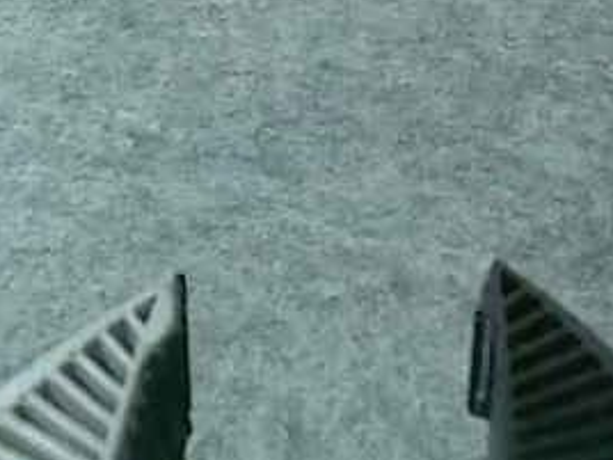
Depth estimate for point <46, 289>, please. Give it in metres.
approx. 0.259 metres
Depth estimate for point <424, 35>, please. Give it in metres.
approx. 0.332 metres
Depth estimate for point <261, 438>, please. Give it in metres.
approx. 0.235 metres
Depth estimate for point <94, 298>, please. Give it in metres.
approx. 0.258 metres
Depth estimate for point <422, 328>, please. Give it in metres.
approx. 0.256 metres
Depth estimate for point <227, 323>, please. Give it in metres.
approx. 0.254 metres
